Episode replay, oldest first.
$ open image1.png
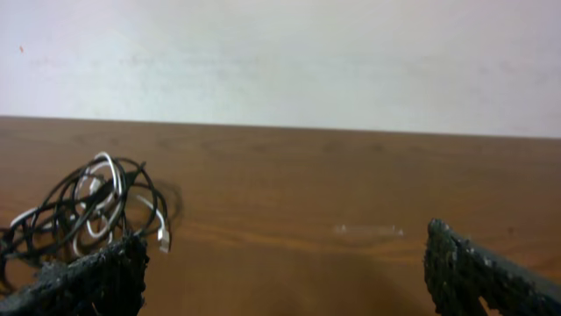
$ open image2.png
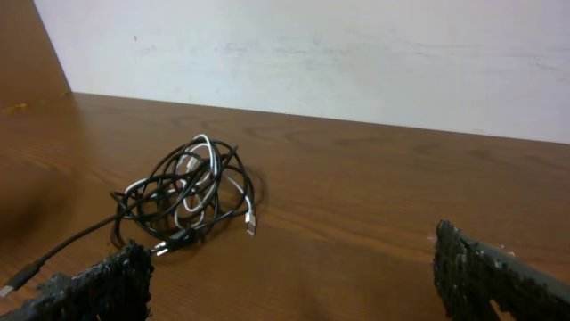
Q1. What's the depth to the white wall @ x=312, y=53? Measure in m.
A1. About 0.579 metres.

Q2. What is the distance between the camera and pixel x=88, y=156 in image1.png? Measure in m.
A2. About 0.532 metres.

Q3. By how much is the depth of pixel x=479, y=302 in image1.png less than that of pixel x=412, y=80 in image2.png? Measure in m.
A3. 0.465 metres.

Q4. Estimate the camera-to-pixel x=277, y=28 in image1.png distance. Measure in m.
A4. About 0.536 metres.

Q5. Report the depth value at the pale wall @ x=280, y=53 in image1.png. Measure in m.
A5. About 0.556 metres.

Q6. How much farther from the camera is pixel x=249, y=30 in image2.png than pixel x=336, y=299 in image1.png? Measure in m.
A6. 0.341 metres.

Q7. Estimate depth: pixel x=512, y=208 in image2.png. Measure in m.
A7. About 0.355 metres.

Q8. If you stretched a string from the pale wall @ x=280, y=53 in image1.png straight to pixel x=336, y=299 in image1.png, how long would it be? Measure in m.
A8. About 0.447 metres.

